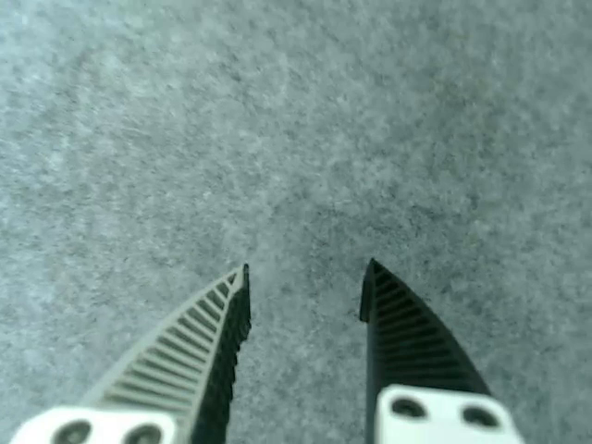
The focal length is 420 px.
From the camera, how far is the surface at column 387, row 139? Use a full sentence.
Looking through the camera, the surface at column 387, row 139 is about 18.5 centimetres away.

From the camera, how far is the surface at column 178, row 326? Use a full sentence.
Looking through the camera, the surface at column 178, row 326 is about 9.9 centimetres away.

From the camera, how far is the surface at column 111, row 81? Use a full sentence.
Looking through the camera, the surface at column 111, row 81 is about 17.0 centimetres away.

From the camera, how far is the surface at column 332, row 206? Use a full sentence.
Looking through the camera, the surface at column 332, row 206 is about 18.2 centimetres away.

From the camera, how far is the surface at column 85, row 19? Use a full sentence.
Looking through the camera, the surface at column 85, row 19 is about 16.7 centimetres away.

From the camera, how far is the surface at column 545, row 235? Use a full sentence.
Looking through the camera, the surface at column 545, row 235 is about 19.6 centimetres away.

